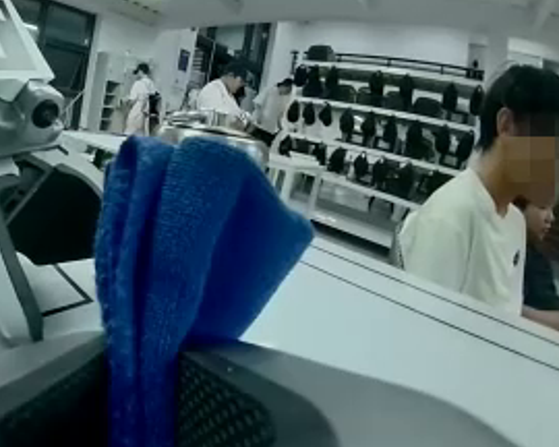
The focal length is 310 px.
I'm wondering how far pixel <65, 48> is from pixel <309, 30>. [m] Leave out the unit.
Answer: 4.539
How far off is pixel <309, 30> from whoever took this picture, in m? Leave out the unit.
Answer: 5.624
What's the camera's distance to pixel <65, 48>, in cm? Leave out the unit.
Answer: 346.7
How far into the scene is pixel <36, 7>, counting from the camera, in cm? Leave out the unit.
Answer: 285.4
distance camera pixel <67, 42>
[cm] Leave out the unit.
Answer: 345.0
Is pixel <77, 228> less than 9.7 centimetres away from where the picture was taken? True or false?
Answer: false
